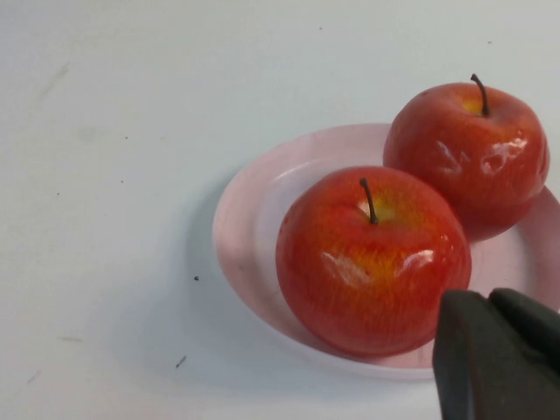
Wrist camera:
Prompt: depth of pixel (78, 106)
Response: 42.4 cm

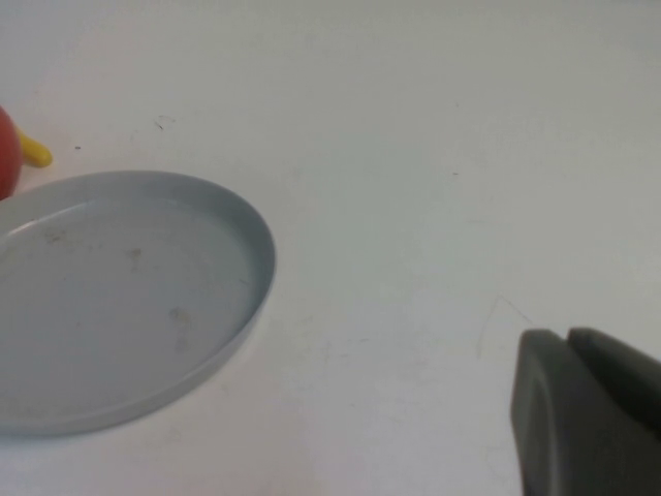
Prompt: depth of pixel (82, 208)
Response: 39.6 cm

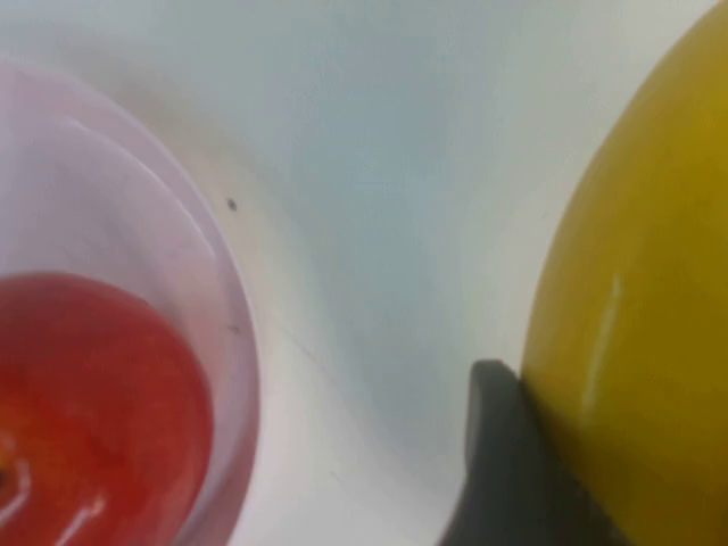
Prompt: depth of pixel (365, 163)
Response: 22.4 cm

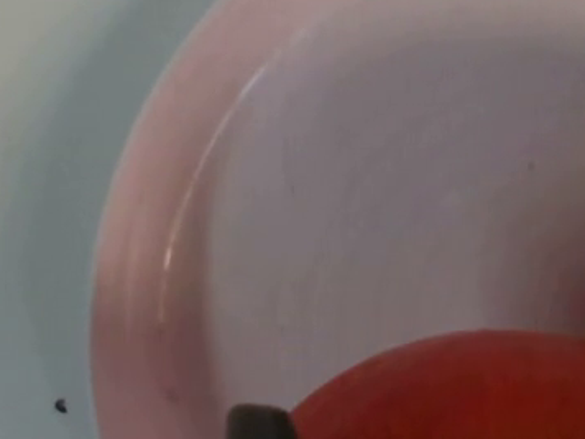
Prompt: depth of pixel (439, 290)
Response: 19.9 cm

